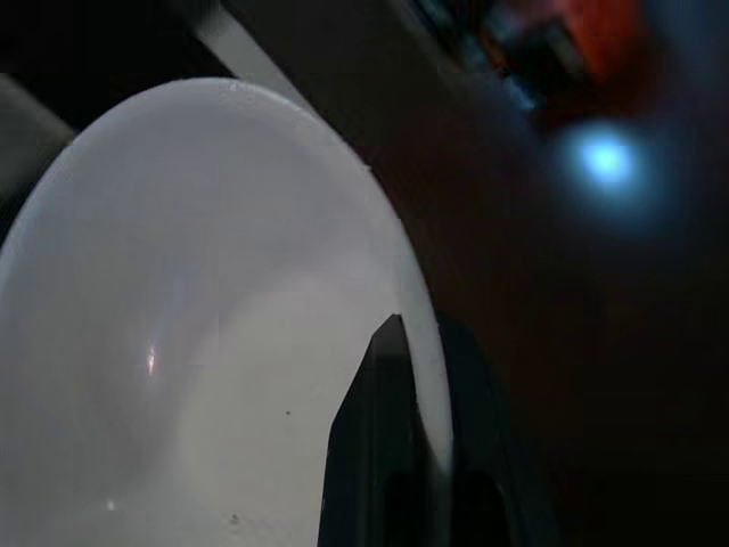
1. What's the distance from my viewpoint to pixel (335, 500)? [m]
~0.064 meters
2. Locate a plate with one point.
(172, 343)
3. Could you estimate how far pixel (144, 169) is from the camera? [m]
~0.118 meters
